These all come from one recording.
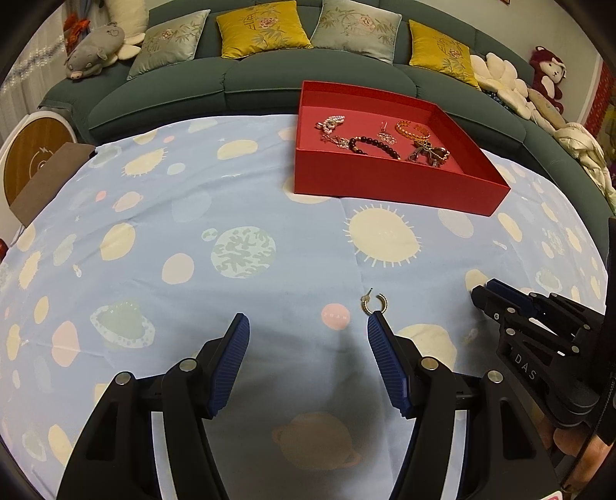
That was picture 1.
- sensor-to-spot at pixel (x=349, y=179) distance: 20.0 cm
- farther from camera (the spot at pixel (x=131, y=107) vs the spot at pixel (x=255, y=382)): The spot at pixel (x=131, y=107)
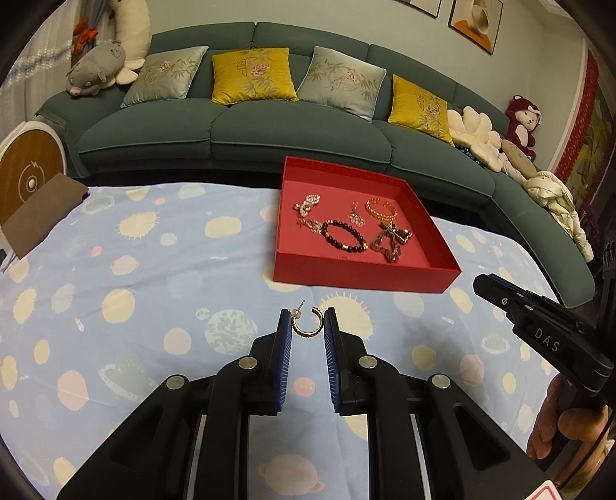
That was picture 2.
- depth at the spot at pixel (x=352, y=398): 6.3 cm
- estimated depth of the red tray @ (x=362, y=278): 26.4 cm
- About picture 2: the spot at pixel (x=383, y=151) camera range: 84.8 cm
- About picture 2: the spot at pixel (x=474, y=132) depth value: 114.7 cm
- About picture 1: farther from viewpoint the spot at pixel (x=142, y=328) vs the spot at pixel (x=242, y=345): The spot at pixel (x=142, y=328)
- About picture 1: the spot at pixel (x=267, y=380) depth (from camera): 13.0 cm
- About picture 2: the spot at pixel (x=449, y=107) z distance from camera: 119.2 cm
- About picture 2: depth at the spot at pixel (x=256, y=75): 87.6 cm
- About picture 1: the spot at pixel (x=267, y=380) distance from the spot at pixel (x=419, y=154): 31.9 cm
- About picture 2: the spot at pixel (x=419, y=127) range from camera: 105.4 cm
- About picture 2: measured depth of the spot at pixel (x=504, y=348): 24.8 cm
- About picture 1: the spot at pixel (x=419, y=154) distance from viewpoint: 28.2 cm
